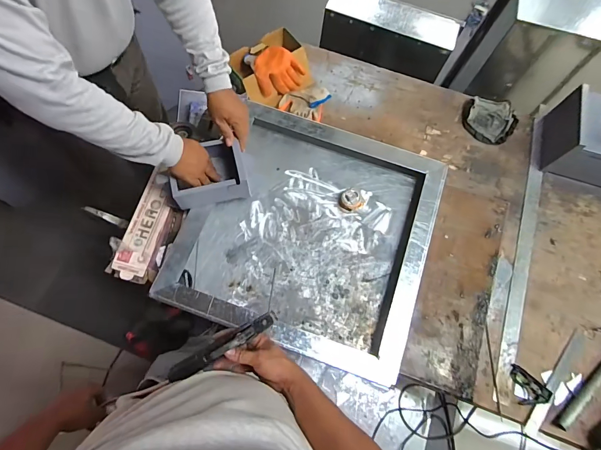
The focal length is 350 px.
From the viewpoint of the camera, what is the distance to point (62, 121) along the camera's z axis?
1.870 ft

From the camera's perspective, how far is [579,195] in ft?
3.485

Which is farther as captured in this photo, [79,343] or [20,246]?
[79,343]

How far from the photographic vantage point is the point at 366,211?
0.951 meters

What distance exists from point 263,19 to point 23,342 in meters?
2.562

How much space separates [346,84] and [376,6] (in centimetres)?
46.6

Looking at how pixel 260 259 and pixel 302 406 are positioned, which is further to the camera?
pixel 260 259

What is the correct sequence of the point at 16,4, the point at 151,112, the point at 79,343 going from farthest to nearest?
the point at 79,343
the point at 151,112
the point at 16,4

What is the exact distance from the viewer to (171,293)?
0.826 meters

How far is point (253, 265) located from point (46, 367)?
1.963 meters

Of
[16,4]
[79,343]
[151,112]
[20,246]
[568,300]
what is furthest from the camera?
[79,343]

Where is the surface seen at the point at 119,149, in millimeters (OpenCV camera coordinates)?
(-355, -149, 666)

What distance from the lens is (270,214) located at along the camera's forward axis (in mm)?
946

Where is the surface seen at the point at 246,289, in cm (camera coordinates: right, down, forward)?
(-14.1, 16.7, 88.9)

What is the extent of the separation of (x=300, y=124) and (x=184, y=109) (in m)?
0.365

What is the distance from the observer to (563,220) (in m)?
1.018

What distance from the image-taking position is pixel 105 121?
0.601m

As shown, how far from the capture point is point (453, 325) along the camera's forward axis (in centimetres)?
88.5

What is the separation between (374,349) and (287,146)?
0.605 m

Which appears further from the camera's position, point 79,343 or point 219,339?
point 79,343

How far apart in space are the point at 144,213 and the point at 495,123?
3.577 feet

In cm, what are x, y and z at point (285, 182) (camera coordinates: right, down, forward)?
(-4.3, -11.9, 97.0)

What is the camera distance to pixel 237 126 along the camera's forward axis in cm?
81.8
